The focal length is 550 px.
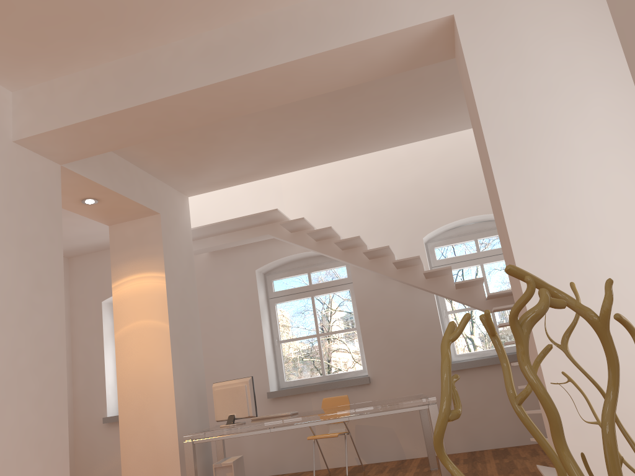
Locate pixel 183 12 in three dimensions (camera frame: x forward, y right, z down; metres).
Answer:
(3.51, -0.86, -1.44)

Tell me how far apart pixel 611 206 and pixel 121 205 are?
436 centimetres

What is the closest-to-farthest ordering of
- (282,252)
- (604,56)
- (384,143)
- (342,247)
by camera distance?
1. (604,56)
2. (384,143)
3. (342,247)
4. (282,252)

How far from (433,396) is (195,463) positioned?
2.16 meters

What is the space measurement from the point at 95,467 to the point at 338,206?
487 cm

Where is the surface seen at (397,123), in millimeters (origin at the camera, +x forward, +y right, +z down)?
(5532, 802, -1151)

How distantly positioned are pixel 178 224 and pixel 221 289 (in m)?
1.62

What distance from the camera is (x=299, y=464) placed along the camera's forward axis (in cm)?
682

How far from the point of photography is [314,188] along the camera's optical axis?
7560 mm

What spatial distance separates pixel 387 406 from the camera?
15.6 feet

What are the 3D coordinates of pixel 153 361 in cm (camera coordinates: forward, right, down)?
(552, -165, 124)

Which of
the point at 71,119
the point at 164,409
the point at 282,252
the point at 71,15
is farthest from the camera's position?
the point at 282,252

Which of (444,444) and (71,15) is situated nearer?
(71,15)

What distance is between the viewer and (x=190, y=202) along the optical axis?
8.01 m

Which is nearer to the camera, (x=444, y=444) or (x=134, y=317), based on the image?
(x=444, y=444)

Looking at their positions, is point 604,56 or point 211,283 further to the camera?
point 211,283

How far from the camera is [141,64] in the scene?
380cm

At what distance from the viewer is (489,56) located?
3.17 metres

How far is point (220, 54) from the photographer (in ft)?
12.0

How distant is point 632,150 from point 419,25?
4.61 ft

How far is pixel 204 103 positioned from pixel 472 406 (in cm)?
471

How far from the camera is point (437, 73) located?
4.70m

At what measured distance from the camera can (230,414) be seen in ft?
17.3
